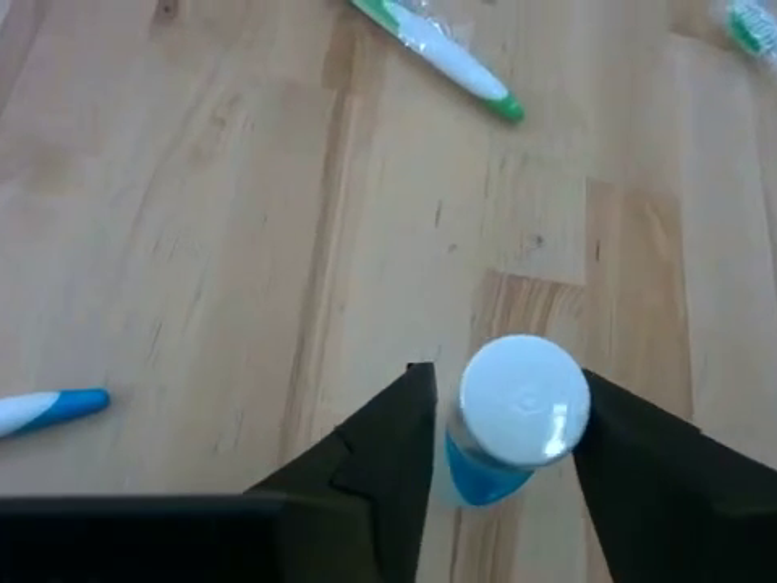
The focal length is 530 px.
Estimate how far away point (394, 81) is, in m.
0.210
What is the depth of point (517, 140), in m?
0.216
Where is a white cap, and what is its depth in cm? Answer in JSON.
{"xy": [523, 397], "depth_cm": 8.8}
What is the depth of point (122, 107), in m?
0.182
